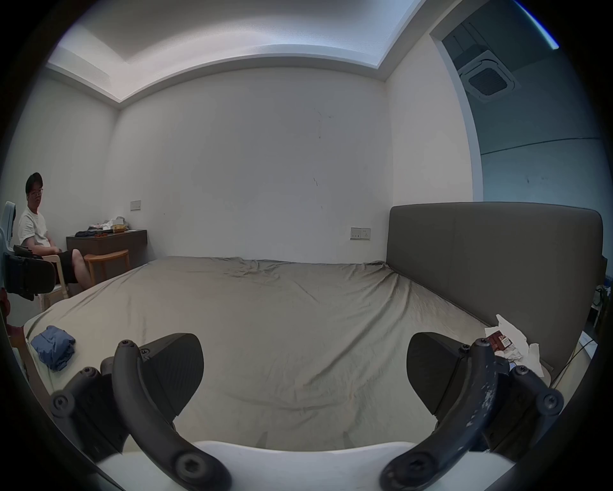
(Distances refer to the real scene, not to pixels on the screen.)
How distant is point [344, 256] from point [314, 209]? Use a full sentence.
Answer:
A straight line from point [314, 209] to point [344, 256] would be 0.46 m long.
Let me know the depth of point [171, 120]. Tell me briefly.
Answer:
The range from the camera to point [171, 120] is 1.15 m.
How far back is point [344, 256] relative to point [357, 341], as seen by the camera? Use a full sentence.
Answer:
The distance from the camera to point [344, 256] exceeds that to point [357, 341] by 0.97 m.
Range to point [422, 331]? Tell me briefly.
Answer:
The photo places point [422, 331] at a depth of 0.52 m.
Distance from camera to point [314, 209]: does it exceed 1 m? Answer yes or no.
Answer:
Yes.
